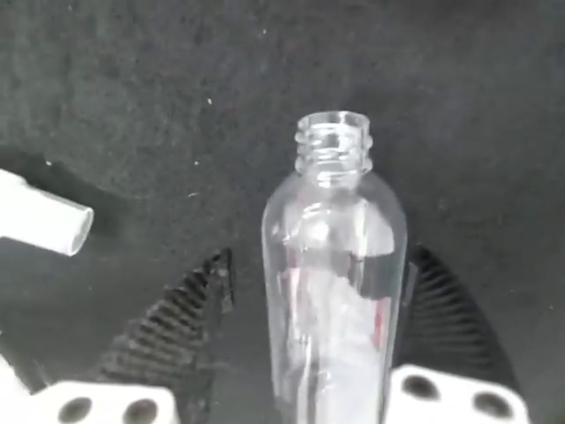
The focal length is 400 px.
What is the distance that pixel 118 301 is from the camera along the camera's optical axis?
165 millimetres

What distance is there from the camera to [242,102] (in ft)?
0.406

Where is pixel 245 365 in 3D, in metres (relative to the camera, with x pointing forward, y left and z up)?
(0.175, 0.013, -0.069)

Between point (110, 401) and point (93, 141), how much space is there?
8.8 centimetres

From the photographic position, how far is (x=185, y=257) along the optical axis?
15.2 cm

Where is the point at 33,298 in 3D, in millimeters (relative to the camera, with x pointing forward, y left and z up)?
(169, 103, -38)

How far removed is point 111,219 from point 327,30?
99 millimetres

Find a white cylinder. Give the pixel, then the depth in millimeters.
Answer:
[44,221], 141 millimeters

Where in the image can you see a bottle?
(335,291)

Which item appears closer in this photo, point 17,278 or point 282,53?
point 282,53

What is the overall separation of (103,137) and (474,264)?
13.5 cm

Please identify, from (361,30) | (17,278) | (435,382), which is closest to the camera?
(435,382)

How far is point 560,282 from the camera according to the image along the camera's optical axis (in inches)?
5.62

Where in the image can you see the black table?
(132, 88)

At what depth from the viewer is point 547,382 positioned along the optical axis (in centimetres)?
16.5

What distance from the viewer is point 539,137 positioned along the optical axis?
12.1 cm

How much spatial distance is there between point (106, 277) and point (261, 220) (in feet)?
0.228

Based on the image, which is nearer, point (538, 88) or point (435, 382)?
point (435, 382)

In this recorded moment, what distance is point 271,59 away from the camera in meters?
0.117

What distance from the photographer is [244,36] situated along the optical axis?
115mm
